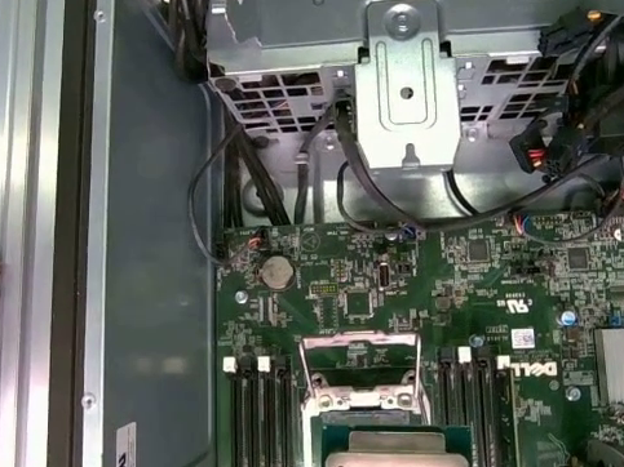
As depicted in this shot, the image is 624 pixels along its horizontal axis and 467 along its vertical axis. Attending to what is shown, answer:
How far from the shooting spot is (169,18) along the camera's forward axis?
258mm

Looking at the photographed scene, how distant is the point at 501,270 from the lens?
30.2cm

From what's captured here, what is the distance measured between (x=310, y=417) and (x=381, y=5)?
0.229 metres

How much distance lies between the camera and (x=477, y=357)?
0.952ft

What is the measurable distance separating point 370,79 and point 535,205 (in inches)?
5.64

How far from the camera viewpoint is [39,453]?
34.5cm

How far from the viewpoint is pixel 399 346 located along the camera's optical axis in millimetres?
302

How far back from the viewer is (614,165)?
0.985 ft

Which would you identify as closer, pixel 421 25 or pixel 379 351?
pixel 421 25

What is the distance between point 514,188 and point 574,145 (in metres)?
0.101

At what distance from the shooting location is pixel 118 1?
198 mm

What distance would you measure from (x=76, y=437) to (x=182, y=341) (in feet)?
0.334

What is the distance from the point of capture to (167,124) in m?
0.259

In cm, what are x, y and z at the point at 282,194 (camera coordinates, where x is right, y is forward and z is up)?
(-2.0, 34.4, 2.6)

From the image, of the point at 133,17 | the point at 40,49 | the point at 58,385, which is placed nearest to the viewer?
the point at 58,385

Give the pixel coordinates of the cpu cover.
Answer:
[327, 342]

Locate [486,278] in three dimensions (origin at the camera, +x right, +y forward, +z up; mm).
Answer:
(105, 303, -27)

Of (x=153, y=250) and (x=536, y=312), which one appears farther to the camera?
(x=536, y=312)
